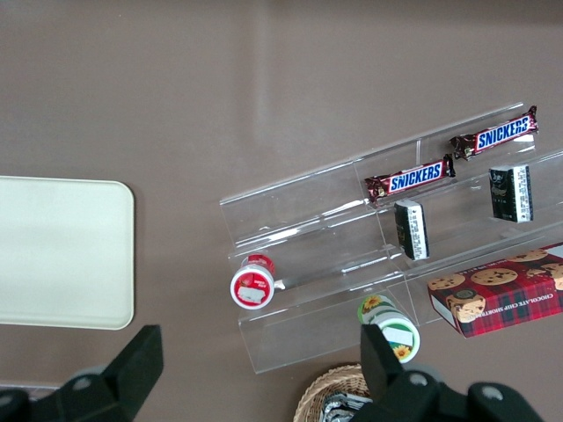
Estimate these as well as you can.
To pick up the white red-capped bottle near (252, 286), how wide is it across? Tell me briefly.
I'd say 5 cm.
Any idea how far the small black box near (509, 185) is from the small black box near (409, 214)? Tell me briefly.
Straight line: 12 cm.
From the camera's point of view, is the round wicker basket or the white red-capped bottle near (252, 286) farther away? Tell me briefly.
That would be the round wicker basket.
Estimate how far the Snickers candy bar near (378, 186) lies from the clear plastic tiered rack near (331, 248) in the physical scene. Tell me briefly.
Roughly 14 cm.
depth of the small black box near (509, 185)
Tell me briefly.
43 cm.
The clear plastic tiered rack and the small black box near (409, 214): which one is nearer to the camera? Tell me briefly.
Should be the small black box.
